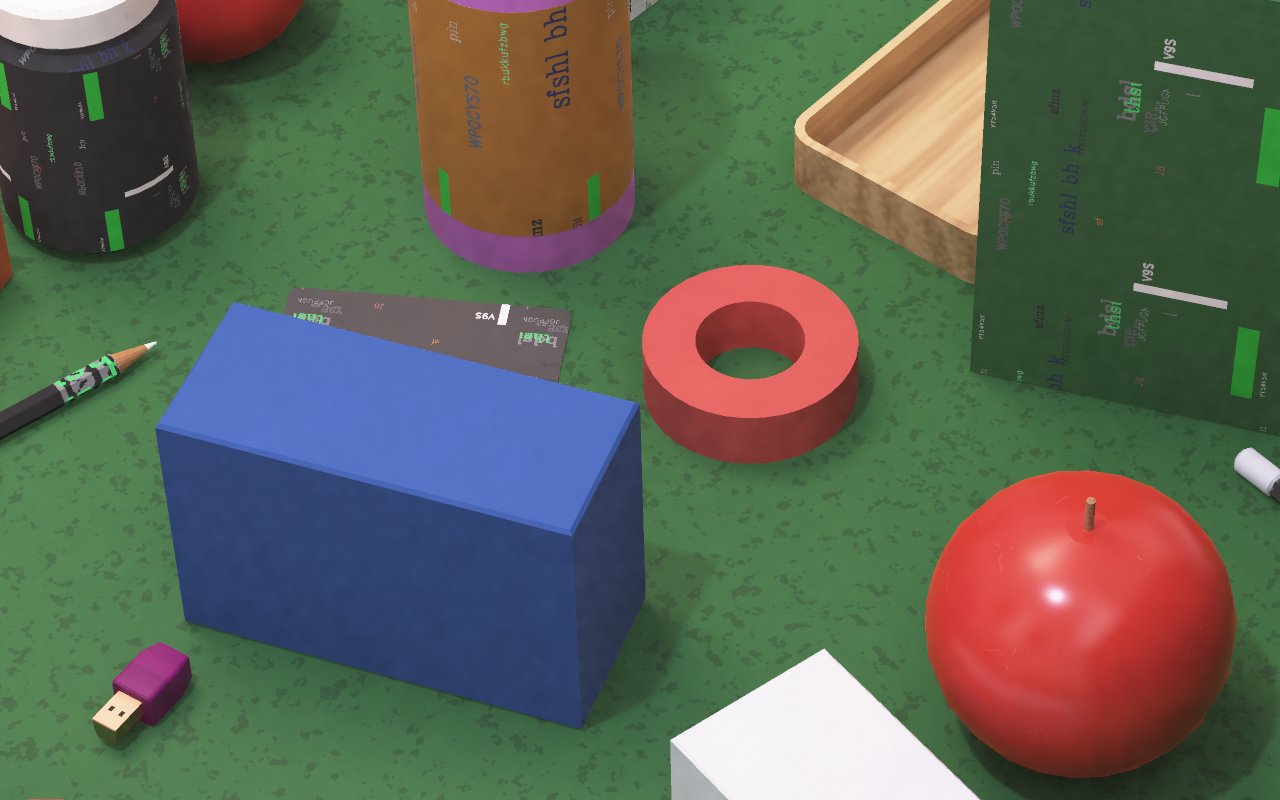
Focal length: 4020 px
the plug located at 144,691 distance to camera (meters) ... 1.086
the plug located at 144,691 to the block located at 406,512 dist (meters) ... 0.096
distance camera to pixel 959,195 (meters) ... 1.229
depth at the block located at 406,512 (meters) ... 1.050
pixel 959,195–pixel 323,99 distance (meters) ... 0.205
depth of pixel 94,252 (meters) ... 1.215
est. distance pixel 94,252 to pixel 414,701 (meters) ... 0.202
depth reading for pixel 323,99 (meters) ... 1.271
